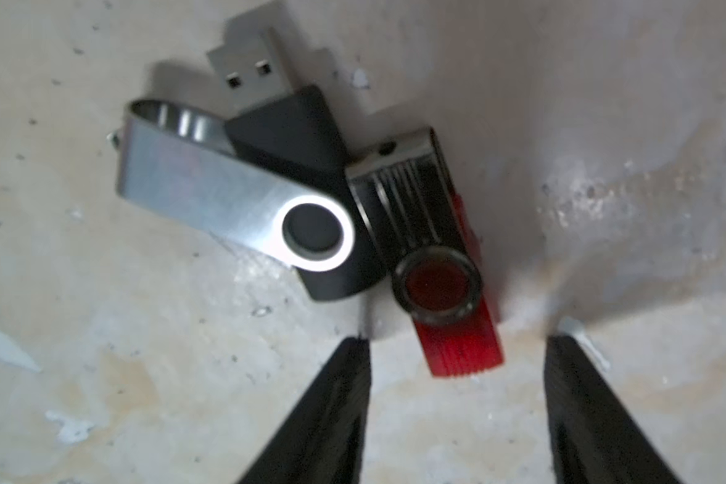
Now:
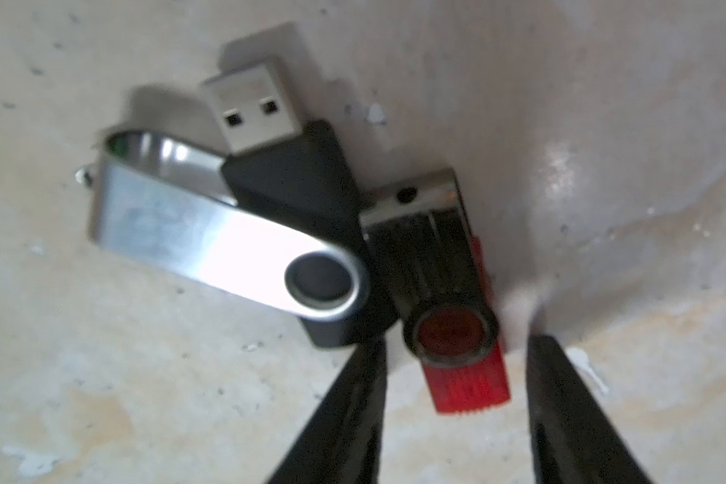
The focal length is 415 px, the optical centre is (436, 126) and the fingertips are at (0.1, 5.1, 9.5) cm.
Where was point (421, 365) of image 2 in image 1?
[413, 321]
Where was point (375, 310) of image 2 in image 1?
[364, 262]
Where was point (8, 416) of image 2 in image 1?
[51, 380]
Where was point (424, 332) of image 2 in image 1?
[412, 284]
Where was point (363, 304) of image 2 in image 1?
[352, 255]
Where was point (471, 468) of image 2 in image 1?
[478, 451]
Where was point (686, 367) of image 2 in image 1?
[689, 341]
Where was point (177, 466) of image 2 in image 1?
[198, 437]
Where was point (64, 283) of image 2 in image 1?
[99, 247]
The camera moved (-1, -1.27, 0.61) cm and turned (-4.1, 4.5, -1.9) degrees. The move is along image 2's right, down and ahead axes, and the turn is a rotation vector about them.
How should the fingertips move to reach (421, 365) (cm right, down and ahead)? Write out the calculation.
Same point in image 1: (413, 321)
Lens distortion: small
Corrected for the turn = (413, 321) rotated by (4.1, -4.5, 1.9) degrees = (375, 286)
Shift in y = 286 − 365 = -79 px
Pixels from centre = 286 − 126 = 160 px
Depth = (focal length × move down − pixels from centre × move ahead) ÷ shift = (415 × (-1.27) − 160 × 0.61) ÷ (-79) = (-527.05 − 97.6) ÷ (-79) = -624.65 ÷ (-79) = 7.9 cm
Right of the camera ≈ -0.3 cm
Down from the camera ≈ 4.3 cm
From the fingertips = (right, down, depth) − fingertips = (-0.3, 4.3, 7.9) − (0.1, 5.1, 9.5) = (-0.4, -0.8, -1.6) cm
Between the fingers? maybe
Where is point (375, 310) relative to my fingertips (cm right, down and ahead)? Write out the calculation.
Same point in image 1: (364, 262)
Lens distortion: small
Corrected for the turn = (364, 262) rotated by (4.1, -4.5, 1.9) degrees = (328, 229)
Shift in y = 229 − 310 = -81 px
Pixels from centre = 229 − 126 = 103 px
Depth = (focal length × move down − pixels from centre × move ahead) ÷ shift = (415 × (-1.27) − 103 × 0.61) ÷ (-81) = (-527.05 − 62.83) ÷ (-81) = -589.88 ÷ (-81) = 7.3 cm
Right of the camera ≈ -1.1 cm
Down from the camera ≈ 3.0 cm
From the fingertips = (right, down, depth) − fingertips = (-1.1, 3.0, 7.3) − (0.1, 5.1, 9.5) = (-1.2, -2.1, -2.2) cm
Between the fingers? no
